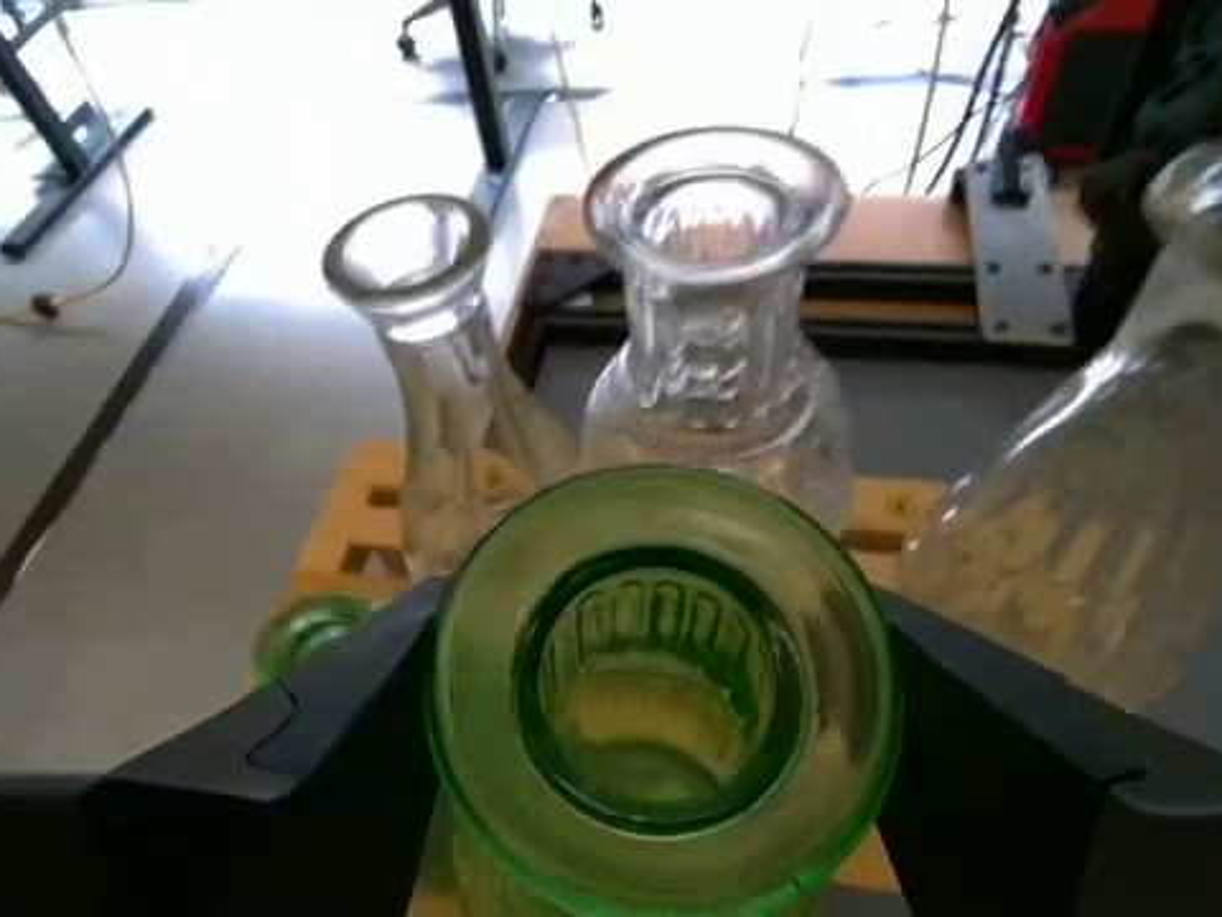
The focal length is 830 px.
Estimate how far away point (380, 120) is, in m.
2.495
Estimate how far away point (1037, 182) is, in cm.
56.6
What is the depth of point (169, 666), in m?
1.453
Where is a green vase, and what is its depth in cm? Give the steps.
Location: (665, 709)
Opposite edges: (431, 690), (894, 690)
Size in the image = 894 - 431 = 463 px
Physical size ≈ 4.7 cm
Depth = focal length × physical size / size in the image = 830 × 4.7 / 463 = 8.4 cm
